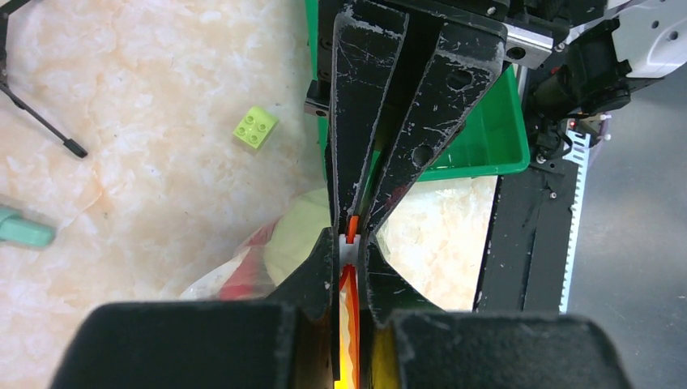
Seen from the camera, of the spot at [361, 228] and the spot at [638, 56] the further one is the spot at [638, 56].
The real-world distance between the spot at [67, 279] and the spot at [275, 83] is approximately 12.0 inches.
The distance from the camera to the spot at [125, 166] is 14.9 inches.
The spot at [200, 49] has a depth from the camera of 16.2 inches.
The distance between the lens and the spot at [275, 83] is 16.7 inches.
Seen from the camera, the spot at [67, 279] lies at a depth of 13.9 inches.
